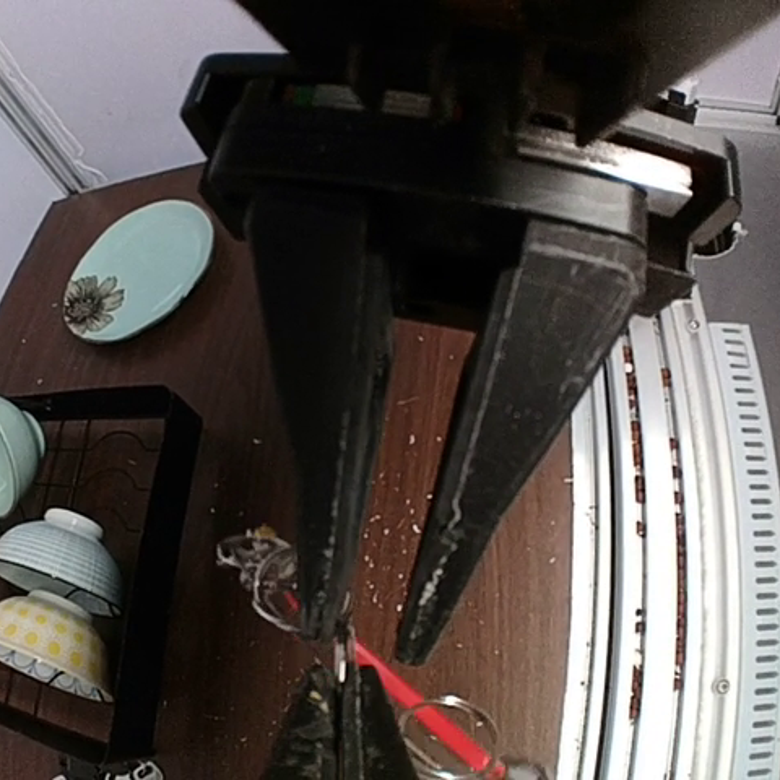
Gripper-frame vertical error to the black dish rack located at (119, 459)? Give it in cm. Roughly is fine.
down by 15 cm
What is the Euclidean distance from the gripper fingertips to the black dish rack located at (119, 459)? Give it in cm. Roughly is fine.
41 cm
